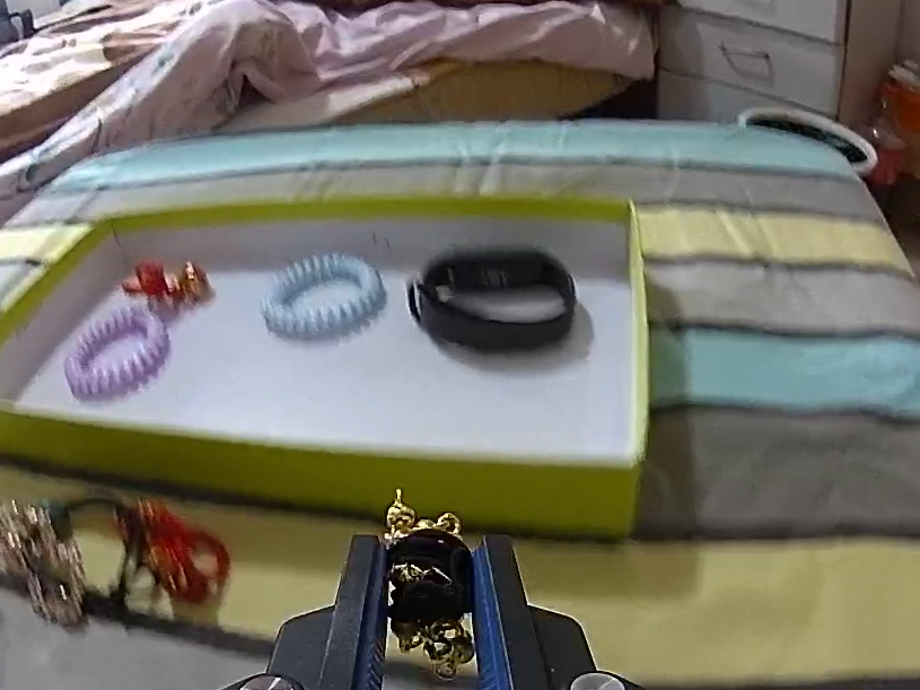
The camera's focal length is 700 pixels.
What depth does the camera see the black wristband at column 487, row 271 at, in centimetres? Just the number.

28.9

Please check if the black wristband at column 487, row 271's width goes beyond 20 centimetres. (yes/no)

no

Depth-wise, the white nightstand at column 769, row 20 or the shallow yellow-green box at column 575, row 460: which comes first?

shallow yellow-green box

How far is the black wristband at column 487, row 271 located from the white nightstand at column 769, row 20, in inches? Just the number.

42.3

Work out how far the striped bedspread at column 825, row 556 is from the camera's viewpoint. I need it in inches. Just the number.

7.1

